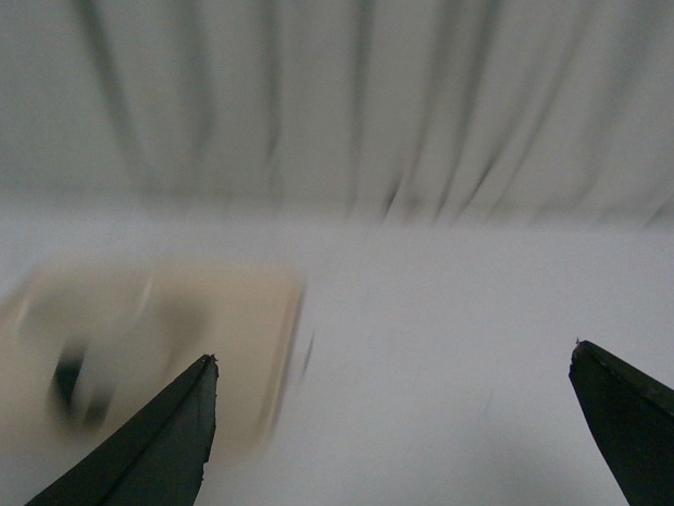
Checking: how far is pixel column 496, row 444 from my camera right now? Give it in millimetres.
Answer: 342 millimetres
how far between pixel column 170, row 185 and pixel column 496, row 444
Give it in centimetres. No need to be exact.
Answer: 47 centimetres
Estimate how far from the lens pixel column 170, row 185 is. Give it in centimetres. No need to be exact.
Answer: 56 centimetres
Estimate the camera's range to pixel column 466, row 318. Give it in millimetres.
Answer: 460 millimetres
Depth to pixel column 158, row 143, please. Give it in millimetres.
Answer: 516 millimetres
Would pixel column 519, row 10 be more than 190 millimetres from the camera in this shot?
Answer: Yes
